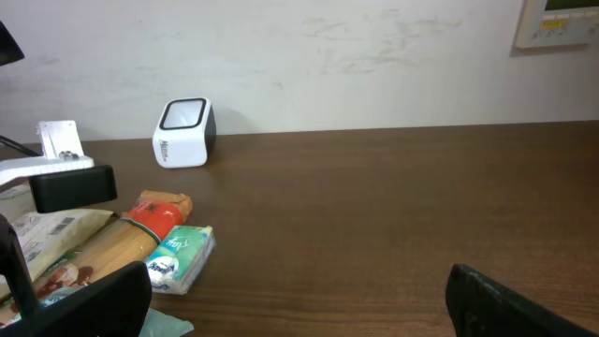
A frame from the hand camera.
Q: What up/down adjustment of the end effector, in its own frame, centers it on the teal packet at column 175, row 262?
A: 13.9 centimetres down
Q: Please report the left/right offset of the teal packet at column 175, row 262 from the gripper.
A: 12.1 centimetres left
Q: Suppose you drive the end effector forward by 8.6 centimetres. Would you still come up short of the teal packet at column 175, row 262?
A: yep
